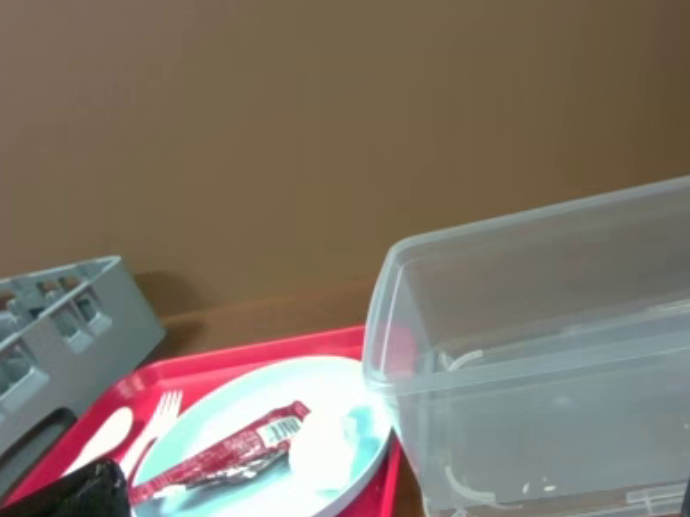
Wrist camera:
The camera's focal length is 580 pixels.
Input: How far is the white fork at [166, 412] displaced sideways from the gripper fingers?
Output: Left: 20.0 cm
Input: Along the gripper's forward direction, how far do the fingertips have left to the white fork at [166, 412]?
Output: 31.6 cm
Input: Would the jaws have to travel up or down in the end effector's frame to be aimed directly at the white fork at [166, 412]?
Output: Down
